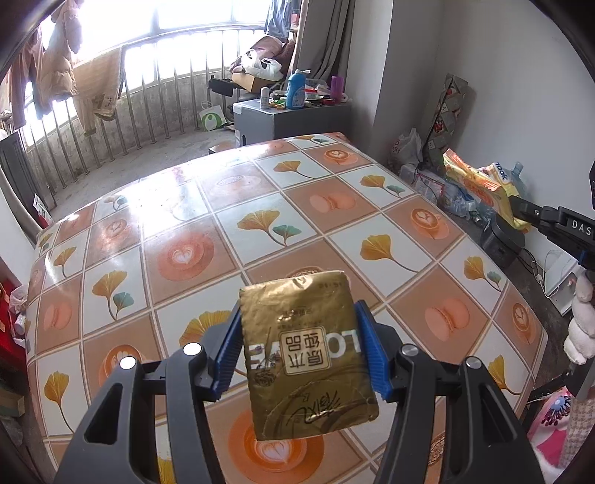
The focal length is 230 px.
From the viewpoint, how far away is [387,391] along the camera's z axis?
61 mm

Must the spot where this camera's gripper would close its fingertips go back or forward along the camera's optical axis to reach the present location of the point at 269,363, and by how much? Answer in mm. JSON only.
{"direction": "back", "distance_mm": 47}

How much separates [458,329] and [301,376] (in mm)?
188

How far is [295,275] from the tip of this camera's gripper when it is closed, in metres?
0.09

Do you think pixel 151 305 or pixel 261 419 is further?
pixel 151 305

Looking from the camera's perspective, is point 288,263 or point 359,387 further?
point 288,263

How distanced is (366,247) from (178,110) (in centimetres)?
219.4

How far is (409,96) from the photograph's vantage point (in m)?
1.11

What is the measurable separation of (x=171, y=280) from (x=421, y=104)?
69.12 inches

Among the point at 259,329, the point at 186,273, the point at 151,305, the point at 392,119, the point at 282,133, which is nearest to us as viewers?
the point at 259,329

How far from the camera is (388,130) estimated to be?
1221mm

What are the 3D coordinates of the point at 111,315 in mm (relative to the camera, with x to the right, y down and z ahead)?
(-188, 66, 168)

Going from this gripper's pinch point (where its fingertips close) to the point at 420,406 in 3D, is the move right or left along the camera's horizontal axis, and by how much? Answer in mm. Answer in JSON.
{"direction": "right", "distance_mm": 36}

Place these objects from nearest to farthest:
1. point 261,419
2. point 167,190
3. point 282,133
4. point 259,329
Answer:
point 261,419 < point 259,329 < point 167,190 < point 282,133

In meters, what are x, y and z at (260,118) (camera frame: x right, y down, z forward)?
(-0.163, -0.587, 0.898)

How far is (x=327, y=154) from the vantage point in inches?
15.40

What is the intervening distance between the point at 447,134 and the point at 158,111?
7.613ft

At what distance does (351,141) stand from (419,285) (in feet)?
4.42

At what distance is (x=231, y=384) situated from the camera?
0.15 meters

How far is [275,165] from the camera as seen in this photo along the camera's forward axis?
1.163ft

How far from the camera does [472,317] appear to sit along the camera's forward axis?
0.18 metres

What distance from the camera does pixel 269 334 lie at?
90 millimetres

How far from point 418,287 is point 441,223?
0.436 ft

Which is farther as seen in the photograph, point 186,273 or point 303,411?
point 186,273

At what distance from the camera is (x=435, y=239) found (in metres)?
0.26

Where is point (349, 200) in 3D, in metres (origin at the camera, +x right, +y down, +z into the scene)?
(0.071, -0.067, 0.301)

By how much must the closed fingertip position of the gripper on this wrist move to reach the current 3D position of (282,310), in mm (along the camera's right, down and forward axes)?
(-6, -9, -35)
